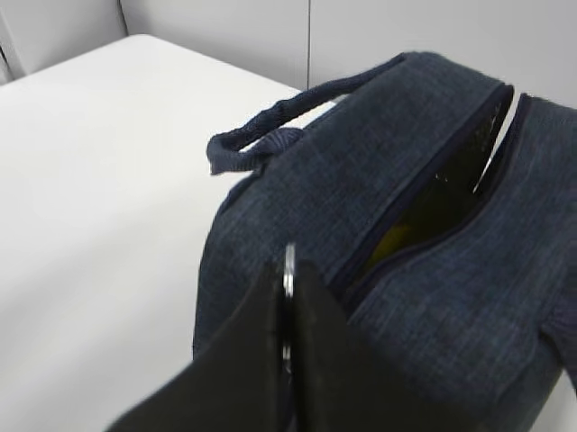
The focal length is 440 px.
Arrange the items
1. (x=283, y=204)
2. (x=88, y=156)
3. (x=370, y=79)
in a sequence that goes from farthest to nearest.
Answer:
(x=88, y=156)
(x=370, y=79)
(x=283, y=204)

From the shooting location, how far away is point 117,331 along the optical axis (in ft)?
1.19

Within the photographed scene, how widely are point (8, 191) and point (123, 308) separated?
240 mm

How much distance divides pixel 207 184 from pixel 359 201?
0.36m

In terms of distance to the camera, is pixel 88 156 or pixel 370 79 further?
pixel 88 156

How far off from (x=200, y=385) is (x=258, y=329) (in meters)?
0.02

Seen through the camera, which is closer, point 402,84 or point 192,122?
point 402,84

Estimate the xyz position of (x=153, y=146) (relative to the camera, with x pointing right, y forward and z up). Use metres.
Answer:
(-0.172, 0.557, 0.067)

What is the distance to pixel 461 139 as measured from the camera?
0.591 feet

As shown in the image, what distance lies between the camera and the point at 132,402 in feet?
1.04

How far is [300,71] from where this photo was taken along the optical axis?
681 mm

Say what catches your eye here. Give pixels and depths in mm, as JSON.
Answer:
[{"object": "lunch bag", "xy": [361, 225], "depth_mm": 148}]

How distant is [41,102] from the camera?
65.5cm

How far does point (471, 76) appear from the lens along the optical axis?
200 millimetres

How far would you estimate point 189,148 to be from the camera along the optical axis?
550 mm

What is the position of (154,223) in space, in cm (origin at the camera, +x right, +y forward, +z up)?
(-13.9, 45.2, -2.4)

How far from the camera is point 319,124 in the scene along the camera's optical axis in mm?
166

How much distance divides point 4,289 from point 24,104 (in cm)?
35.8
